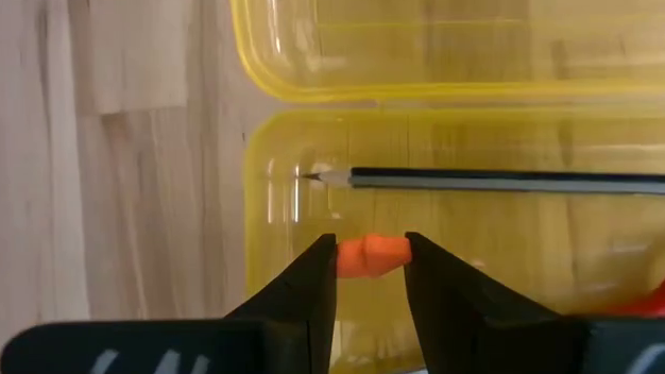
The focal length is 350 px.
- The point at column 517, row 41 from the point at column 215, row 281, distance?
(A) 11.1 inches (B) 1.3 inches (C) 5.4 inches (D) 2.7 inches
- (C) 5.4 inches
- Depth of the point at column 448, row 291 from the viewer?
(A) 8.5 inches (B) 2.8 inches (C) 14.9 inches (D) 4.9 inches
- (B) 2.8 inches
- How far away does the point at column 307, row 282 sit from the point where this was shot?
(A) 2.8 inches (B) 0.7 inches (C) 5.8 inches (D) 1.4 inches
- (A) 2.8 inches
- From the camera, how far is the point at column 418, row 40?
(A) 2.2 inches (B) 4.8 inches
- (B) 4.8 inches
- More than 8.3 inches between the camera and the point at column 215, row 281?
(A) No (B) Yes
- (A) No
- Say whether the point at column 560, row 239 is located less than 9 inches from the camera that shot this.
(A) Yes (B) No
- (A) Yes
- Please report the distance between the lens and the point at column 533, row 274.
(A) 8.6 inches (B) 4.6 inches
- (B) 4.6 inches
